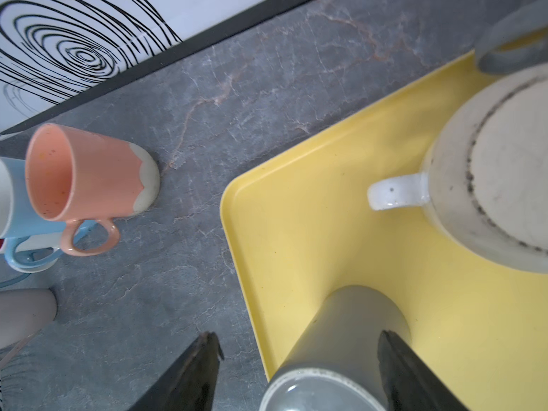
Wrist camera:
Input: Alignment to the white mug at pixel 528,184, two components please: lateral and vertical. (Unit: metres)
Output: right: 0.092 metres, up: 0.054 metres
Input: Give me the side offset to the yellow tray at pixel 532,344, measured from the fingertips. (Unit: metres)
Output: right: 0.166 metres
Input: For this image, determine the depth of the yellow tray. (Unit: metres)
Output: about 0.165 metres
Input: How much distance separates the camera from the white mug at pixel 528,184? (Unit: metres)
Output: about 0.093 metres
